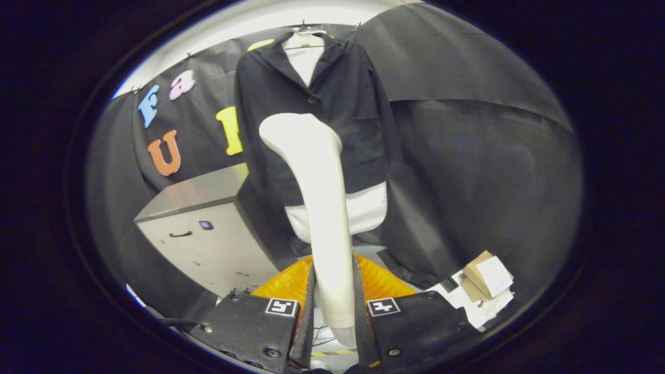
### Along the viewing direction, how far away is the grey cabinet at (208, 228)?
0.354 m

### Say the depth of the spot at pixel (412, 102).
0.578 m

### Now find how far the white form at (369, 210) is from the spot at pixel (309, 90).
0.454 m

